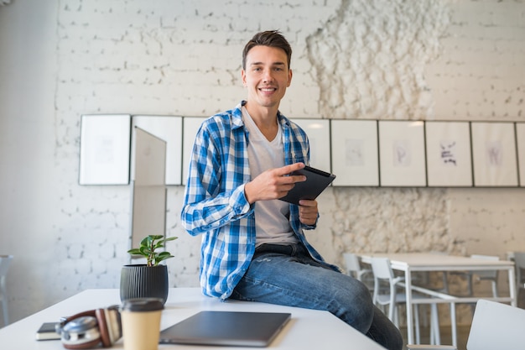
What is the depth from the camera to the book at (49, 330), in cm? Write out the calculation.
Edge pixels: (35, 336), (60, 336)
Real size across the view ≈ 4.4 cm
Size in pixels = 60 - 35 = 25 px
Focal length ≈ 430 px
Depth = focal length * real size / size in pixels = 430 * 4.4 / 25 = 75.7 cm
